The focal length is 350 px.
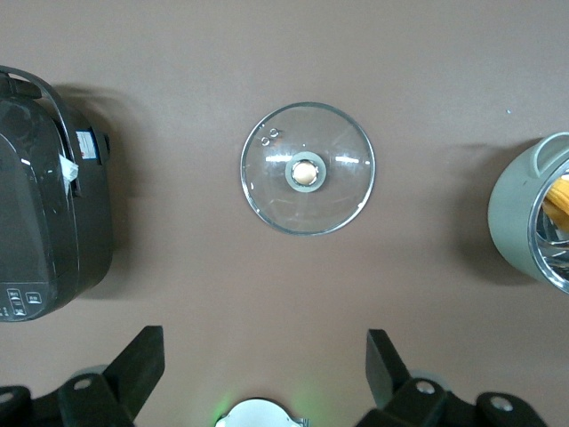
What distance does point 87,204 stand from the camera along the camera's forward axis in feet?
1.792

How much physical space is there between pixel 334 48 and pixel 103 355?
0.762 meters

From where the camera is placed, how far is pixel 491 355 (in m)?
0.661

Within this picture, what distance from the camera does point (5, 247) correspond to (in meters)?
0.484

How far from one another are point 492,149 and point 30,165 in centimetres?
71.7

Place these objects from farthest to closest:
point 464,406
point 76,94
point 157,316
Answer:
point 157,316 > point 76,94 > point 464,406

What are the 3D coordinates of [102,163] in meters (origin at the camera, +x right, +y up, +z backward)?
(-0.320, 0.094, -0.593)

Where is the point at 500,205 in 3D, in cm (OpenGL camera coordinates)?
(34.6, 1.9, -55.4)

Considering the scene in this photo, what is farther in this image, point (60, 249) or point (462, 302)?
point (462, 302)

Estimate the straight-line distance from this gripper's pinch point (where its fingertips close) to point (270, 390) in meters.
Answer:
0.623

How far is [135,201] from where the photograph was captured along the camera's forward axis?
659 mm

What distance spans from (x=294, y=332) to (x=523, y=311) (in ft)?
1.421

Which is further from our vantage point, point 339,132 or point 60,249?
point 339,132

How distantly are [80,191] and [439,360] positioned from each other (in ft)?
2.326

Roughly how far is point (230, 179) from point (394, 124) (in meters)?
0.307

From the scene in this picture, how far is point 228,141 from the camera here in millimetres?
624

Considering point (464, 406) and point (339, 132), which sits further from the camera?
point (339, 132)

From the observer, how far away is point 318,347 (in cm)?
68.6

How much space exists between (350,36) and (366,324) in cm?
52.2

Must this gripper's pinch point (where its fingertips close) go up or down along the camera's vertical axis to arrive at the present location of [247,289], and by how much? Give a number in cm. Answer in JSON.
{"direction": "down", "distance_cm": 7.9}

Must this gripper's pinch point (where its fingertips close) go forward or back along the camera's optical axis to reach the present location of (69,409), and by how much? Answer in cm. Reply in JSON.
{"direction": "back", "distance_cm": 7.2}

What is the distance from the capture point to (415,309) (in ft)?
2.152

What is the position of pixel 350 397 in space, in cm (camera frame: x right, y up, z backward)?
(13.0, -36.8, -70.1)

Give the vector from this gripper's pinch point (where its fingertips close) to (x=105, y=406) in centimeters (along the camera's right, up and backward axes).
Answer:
(-3.7, 1.3, 7.5)

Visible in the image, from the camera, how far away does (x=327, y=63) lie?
58.7 cm

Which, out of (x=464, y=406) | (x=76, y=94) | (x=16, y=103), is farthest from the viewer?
(x=76, y=94)

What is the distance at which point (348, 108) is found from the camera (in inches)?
23.56
